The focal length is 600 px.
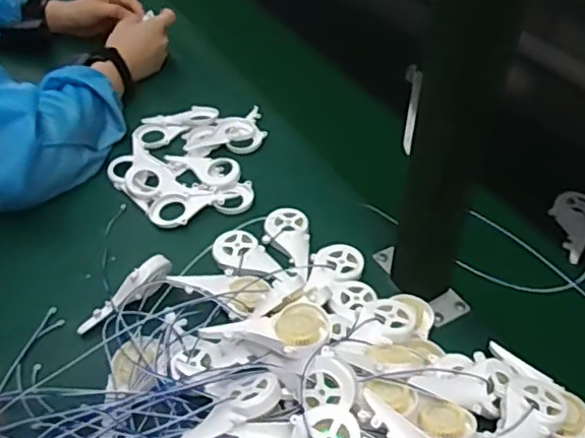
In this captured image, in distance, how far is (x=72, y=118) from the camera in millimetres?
676

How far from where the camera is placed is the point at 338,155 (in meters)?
0.71

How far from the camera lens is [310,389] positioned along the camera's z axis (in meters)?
0.42

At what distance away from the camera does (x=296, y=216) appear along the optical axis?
0.61m

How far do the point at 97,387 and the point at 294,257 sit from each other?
0.697 feet

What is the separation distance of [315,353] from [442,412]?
10.3 cm

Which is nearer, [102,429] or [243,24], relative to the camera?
[102,429]

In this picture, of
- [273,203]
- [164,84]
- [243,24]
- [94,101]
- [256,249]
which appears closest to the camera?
[256,249]

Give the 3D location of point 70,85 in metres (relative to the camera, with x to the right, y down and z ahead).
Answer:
(-0.257, -0.154, 0.700)

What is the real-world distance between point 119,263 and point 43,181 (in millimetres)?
135

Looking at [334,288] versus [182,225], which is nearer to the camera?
[334,288]

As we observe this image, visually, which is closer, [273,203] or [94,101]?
[273,203]

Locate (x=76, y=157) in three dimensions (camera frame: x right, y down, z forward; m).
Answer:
(-0.237, -0.068, 0.662)

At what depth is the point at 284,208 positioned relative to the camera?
2.025ft

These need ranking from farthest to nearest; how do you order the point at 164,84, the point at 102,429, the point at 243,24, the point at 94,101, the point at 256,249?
the point at 243,24 > the point at 164,84 > the point at 94,101 > the point at 256,249 > the point at 102,429

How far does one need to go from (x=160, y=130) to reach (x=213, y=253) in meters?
0.25

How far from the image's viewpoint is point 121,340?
49.4 cm

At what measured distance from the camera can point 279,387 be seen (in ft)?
1.44

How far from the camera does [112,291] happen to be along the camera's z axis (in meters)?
0.54

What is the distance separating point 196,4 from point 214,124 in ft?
1.31

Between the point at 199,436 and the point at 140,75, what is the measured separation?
0.54 meters

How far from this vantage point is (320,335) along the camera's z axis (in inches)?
17.81

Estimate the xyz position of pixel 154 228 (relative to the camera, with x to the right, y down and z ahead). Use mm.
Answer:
(-143, 9, 625)
